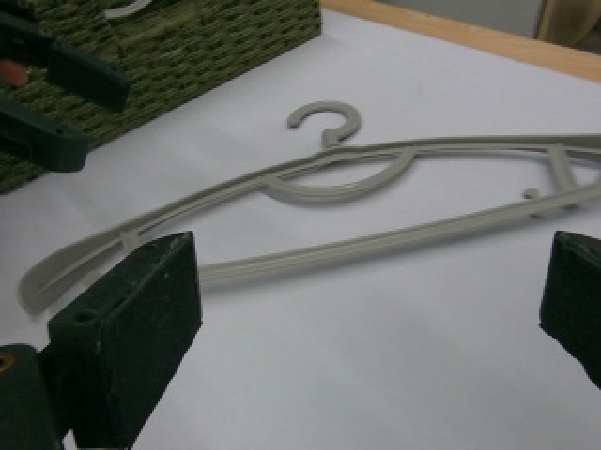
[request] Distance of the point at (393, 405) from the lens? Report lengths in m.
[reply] The camera is 0.192 m from the point at (393, 405).
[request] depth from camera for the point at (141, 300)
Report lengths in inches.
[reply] The camera is 2.9 in from the point at (141, 300).
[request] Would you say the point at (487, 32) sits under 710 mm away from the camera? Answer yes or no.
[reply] Yes
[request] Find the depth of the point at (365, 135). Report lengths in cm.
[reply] Maybe 34.0 cm.
